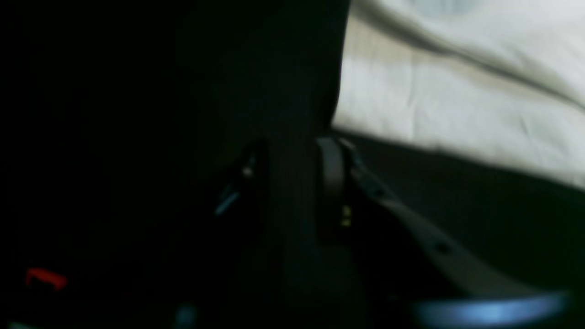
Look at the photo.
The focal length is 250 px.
Question: Estimate the camera's range to the spot at pixel column 295, row 237.
A. 37.0cm B. 17.2cm C. 8.0cm D. 79.6cm
Answer: B.

Question: I need to know if the T-shirt at column 457, row 92 is closer than 40cm to the camera.
A. Yes B. No
Answer: A.

Question: what depth is the spot at pixel column 270, row 141 at
A. 88.3cm B. 18.5cm C. 8.4cm D. 40.4cm
Answer: B.

Question: camera to the spot at pixel column 434, row 174 distance pls
A. 10.1cm B. 17.8cm
Answer: B.

Question: Give me the depth of the spot at pixel column 475, row 60.
A. 12.5cm B. 19.6cm C. 30.8cm
Answer: B.

